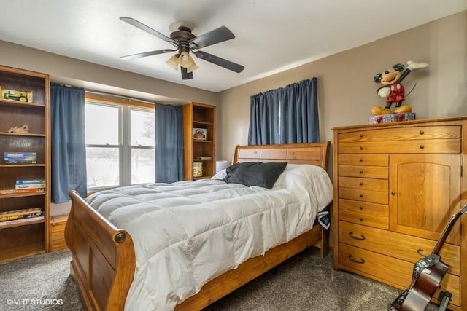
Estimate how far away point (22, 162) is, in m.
2.648
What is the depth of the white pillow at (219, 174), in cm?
329.2
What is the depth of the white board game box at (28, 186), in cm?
269.7
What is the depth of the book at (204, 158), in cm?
443.0
